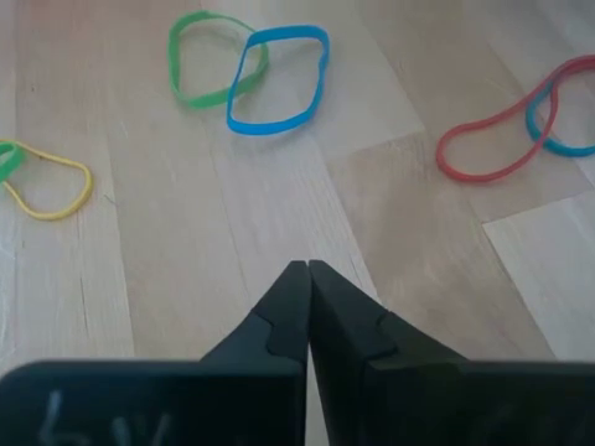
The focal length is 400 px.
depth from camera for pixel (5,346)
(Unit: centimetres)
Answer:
14.8
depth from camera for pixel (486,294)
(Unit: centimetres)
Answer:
15.1
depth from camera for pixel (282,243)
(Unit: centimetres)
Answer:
16.2
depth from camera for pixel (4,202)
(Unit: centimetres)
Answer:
17.6
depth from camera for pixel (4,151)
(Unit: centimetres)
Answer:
18.6
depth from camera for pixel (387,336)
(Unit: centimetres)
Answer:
6.8
